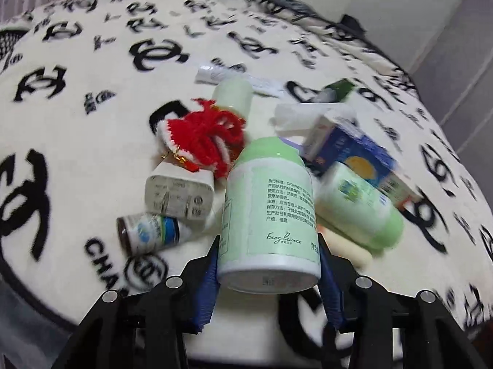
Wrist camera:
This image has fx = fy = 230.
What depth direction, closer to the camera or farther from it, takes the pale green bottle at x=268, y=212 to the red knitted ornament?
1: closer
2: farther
2
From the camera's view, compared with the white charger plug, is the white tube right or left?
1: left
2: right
2
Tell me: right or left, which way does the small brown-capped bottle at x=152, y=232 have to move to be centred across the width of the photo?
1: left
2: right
2
